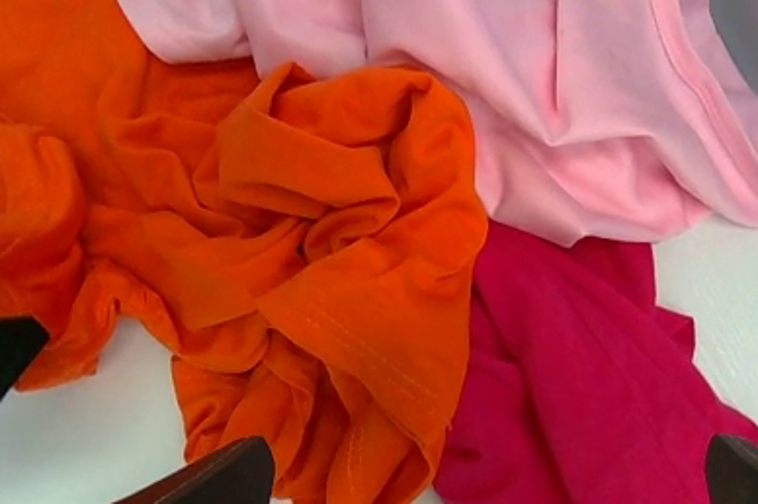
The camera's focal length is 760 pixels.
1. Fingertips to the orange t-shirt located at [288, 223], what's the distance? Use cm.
about 22.3cm
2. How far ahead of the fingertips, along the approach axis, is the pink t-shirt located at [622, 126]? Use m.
about 0.224m
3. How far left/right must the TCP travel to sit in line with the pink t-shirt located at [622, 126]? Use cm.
right: 6.0cm
